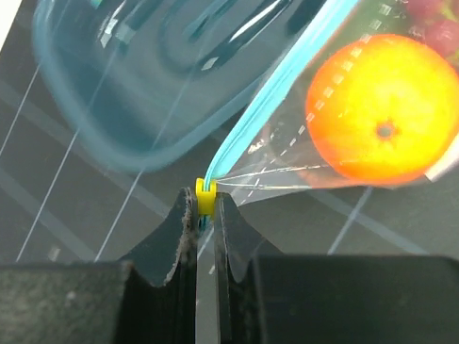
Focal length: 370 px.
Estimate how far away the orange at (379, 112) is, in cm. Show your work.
Actual size ≈ 7.5 cm
Opposite edges: (329, 165), (436, 53)
Size in pixels = √((436 - 329)² + (165 - 53)²) = 155 px
Distance = focal length × actual size / size in pixels = 370 × 7.5 / 155 = 17.9 cm
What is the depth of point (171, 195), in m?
0.41
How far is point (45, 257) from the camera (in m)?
0.47
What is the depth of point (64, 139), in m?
0.47
